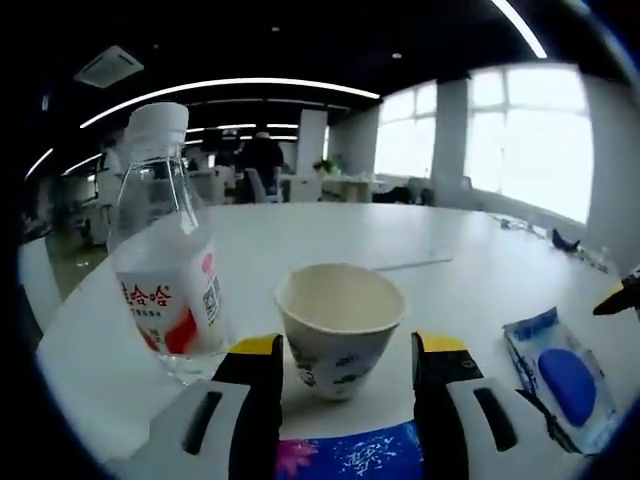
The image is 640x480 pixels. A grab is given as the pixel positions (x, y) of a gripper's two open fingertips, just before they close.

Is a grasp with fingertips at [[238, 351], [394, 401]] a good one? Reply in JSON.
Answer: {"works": false, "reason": "slips"}

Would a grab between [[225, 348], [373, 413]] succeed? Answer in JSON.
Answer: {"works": false, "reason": "slips"}

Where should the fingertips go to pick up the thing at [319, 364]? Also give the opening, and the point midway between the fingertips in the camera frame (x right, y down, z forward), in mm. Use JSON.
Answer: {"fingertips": [[268, 320], [407, 332]], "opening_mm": 90, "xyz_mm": [-3, 52, 125]}

